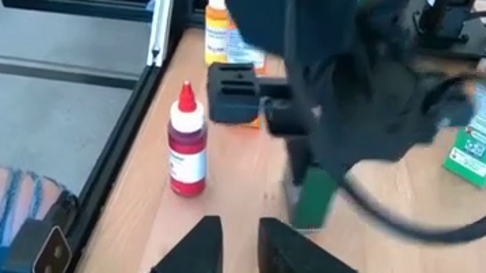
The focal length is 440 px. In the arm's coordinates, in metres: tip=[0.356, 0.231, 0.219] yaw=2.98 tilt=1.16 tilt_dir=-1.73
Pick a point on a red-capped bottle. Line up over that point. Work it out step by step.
Red-capped bottle: pixel (188, 146)
Where the gripper would land: below the picture
Error right in the picture ≈ -0.027 m
Error up in the picture ≈ 0.213 m
Picture right, in the arm's axes = (cos(yaw), sin(yaw)) = (cos(2.98), sin(2.98)) = (-0.987, 0.161)
Picture up, in the arm's axes = (-sin(yaw), cos(yaw)) = (-0.161, -0.987)
Move = error right · picture right + error up · picture up = -0.027 · (-0.987, 0.161) + 0.213 · (-0.161, -0.987) = (-0.008, -0.215) m
Goal = tip + move = (0.356, 0.231) + (-0.008, -0.215) = (0.348, 0.016) m
Distance to move = √((-0.008)² + (-0.215)²) = 0.215 m
Lined up before moving (within 0.02 m)? 0.215 ≥ 0.02, so no
